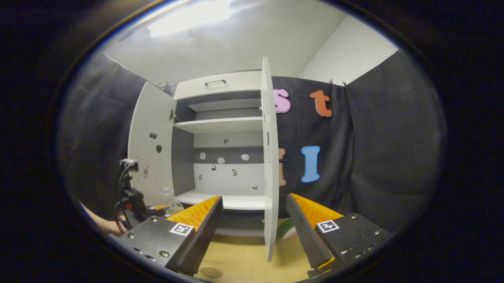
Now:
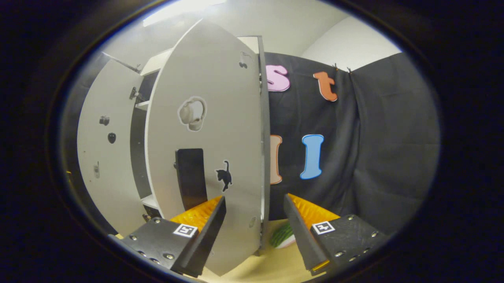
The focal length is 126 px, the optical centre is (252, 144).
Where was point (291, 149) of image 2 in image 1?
[293, 159]
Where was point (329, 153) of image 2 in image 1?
[326, 161]
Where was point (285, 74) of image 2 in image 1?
[286, 96]
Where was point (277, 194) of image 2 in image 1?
[282, 195]
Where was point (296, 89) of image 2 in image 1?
[296, 109]
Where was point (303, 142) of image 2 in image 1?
[302, 152]
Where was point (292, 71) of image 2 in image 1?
[292, 93]
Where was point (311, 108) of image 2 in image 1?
[309, 124]
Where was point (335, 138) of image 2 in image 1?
[330, 148]
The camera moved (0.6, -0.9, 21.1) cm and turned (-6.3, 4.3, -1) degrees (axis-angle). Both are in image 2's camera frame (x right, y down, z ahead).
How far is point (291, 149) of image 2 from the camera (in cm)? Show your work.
Same point in image 1: (293, 159)
Lens distortion: small
Corrected for the turn = (293, 159) rotated by (6.3, -4.3, 1) degrees = (282, 146)
Shift in x = 282 - 291 = -9 px, too small to triangulate
Depth ~ 72.8 cm
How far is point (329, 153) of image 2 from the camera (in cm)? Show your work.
Same point in image 1: (326, 161)
Lens distortion: too large to triangulate
Depth ~ 74.4 cm
